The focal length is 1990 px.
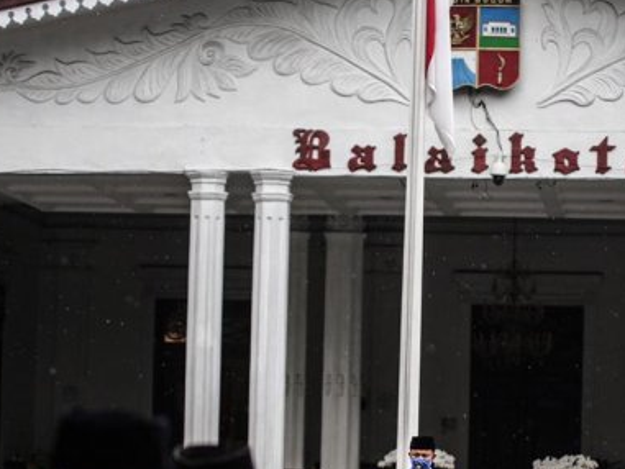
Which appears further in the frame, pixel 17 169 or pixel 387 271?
pixel 387 271

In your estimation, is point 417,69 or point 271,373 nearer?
point 417,69

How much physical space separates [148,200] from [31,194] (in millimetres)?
1392

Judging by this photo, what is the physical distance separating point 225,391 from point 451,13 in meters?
9.82

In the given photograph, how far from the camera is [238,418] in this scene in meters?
28.0

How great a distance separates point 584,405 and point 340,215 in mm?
5433

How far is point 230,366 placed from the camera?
1113 inches

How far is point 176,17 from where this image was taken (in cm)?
2033

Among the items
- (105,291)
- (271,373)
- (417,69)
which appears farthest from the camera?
(105,291)

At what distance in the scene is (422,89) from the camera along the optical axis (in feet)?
55.6

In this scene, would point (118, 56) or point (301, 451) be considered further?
point (301, 451)

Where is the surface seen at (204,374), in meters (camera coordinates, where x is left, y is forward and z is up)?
(1.08, 19.95, -1.40)

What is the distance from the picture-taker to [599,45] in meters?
19.7

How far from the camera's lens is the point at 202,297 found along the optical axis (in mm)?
20051

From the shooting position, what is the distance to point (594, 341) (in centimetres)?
2795

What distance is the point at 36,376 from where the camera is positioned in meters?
29.1

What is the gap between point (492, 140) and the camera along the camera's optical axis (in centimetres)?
1953

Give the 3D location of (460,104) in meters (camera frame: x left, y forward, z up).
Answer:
(-1.45, 19.59, 1.28)

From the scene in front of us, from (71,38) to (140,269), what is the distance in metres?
8.65

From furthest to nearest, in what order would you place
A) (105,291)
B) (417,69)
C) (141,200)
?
(105,291)
(141,200)
(417,69)

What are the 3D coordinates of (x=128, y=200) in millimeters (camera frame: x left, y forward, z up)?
(2210, 24215, 403)

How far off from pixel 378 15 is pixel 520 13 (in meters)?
1.42

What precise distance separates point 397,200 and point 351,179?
9.15ft
